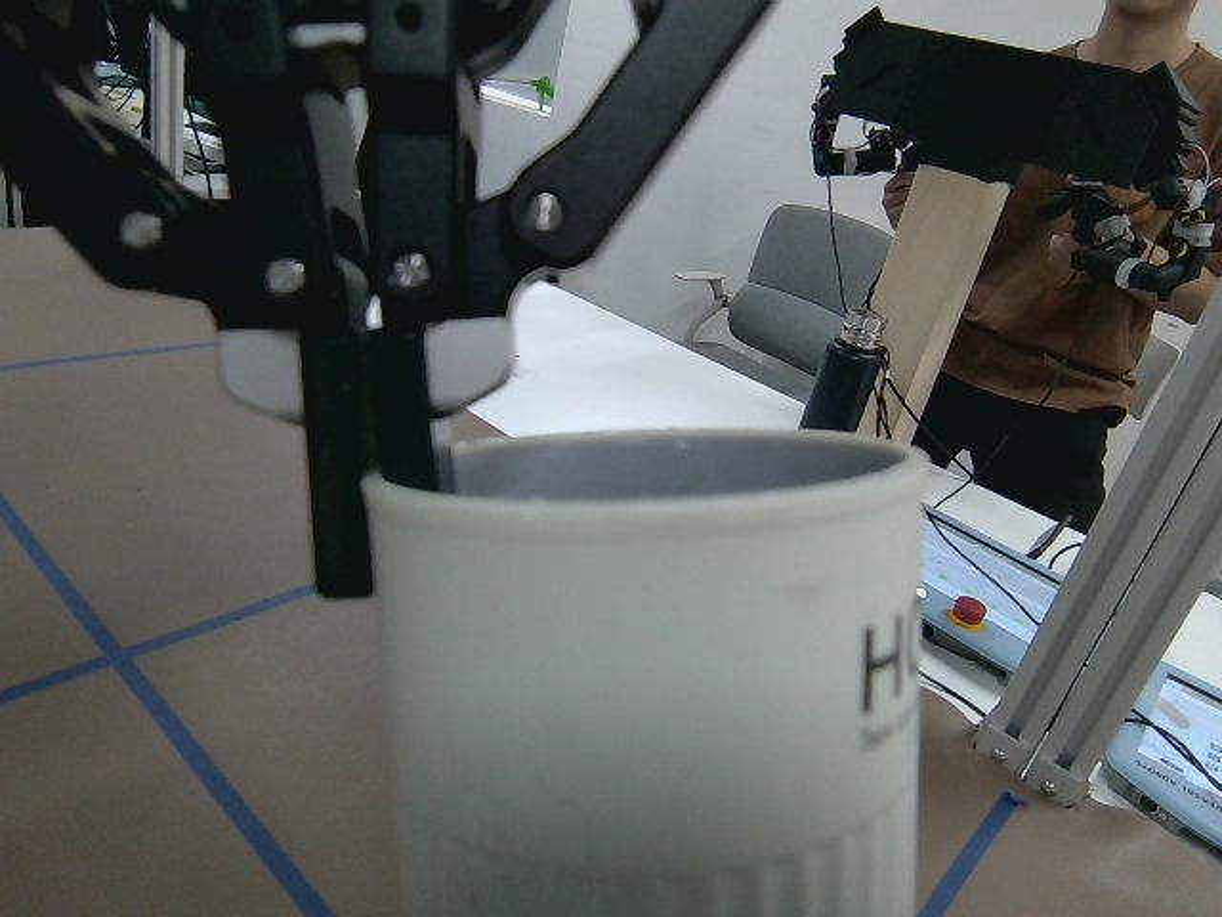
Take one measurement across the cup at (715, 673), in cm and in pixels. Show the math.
True size ≈ 8.1 cm
Edges: (388, 673), (915, 673)
Apparent size = 915 − 388 = 527 px
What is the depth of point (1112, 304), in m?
1.410
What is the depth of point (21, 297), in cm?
90.3
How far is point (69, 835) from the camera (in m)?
0.393
